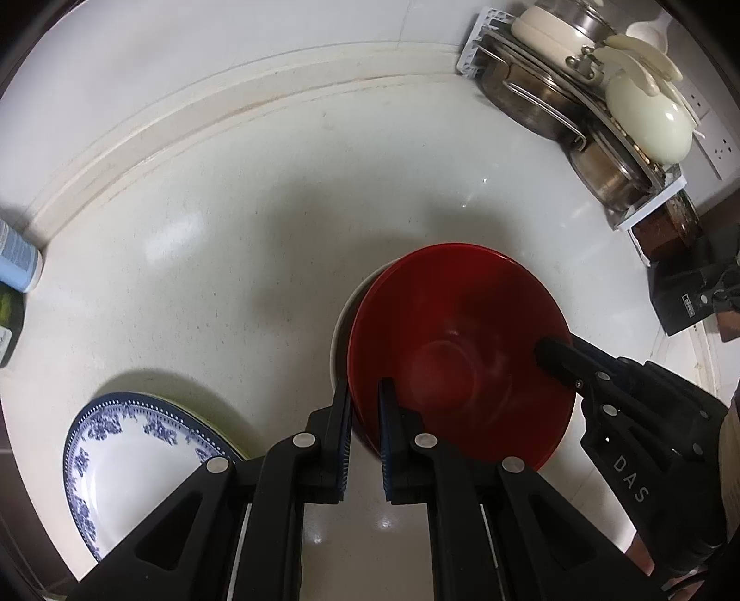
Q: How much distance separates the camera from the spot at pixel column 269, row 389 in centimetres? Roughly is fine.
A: Its depth is about 18 cm.
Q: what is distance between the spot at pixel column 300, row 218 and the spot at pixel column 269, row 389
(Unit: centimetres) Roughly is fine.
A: Best guess: 14 cm.
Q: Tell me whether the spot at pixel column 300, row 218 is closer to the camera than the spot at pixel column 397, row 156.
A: Yes
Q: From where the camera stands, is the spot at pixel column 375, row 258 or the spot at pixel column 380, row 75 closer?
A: Pretty sure it's the spot at pixel column 375, row 258.
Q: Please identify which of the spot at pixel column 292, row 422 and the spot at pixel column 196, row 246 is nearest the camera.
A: Closer: the spot at pixel column 292, row 422
